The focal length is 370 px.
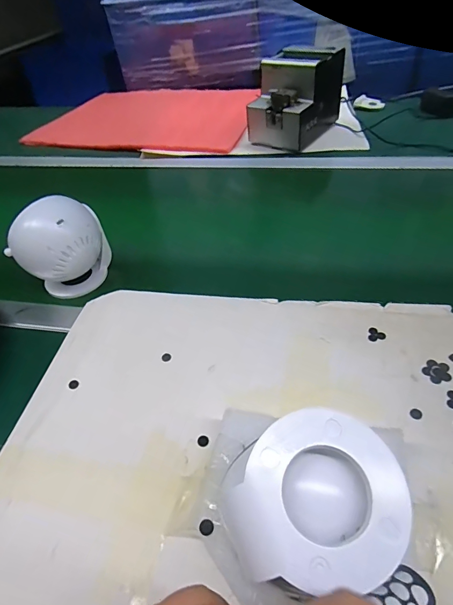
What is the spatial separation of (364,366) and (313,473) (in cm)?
20.4

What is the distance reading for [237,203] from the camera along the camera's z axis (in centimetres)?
131.1

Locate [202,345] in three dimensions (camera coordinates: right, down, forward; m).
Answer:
(-0.028, 0.049, 0.420)

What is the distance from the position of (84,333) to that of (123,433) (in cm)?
15.0

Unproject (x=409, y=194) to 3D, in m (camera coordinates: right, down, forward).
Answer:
(0.533, -0.314, 1.086)

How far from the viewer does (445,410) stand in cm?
34.6

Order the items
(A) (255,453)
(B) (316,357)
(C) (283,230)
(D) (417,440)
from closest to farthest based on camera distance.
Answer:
1. (A) (255,453)
2. (D) (417,440)
3. (B) (316,357)
4. (C) (283,230)

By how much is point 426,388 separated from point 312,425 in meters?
0.21

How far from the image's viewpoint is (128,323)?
45.6 centimetres

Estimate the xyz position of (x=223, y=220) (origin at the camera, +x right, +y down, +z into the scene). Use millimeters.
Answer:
(-11, -298, 1345)

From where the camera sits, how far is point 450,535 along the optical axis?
10.91 inches

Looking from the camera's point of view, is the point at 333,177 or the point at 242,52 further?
the point at 333,177

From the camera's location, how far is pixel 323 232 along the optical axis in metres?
1.25

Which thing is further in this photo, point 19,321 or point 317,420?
point 19,321

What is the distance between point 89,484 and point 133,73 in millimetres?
1146

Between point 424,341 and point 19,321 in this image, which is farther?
point 19,321

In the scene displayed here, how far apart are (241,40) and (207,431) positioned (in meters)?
1.08

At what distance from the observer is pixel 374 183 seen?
1.13 m

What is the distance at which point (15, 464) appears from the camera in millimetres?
342

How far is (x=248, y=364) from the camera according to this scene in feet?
1.30

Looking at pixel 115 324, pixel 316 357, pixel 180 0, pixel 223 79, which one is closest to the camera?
pixel 316 357

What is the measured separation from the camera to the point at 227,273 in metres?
1.42

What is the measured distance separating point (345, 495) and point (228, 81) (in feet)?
3.83
